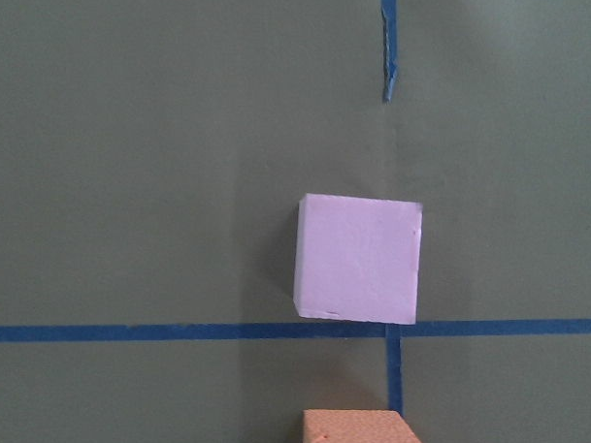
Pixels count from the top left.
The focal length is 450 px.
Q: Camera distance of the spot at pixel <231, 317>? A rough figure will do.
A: 28 cm
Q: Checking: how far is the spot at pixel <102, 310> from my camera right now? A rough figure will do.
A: 28 cm
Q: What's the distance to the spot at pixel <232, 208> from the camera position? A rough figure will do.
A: 29 cm
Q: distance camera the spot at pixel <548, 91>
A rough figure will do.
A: 30 cm
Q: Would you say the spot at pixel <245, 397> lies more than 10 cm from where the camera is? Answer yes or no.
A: yes
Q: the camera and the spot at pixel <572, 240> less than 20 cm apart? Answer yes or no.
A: no
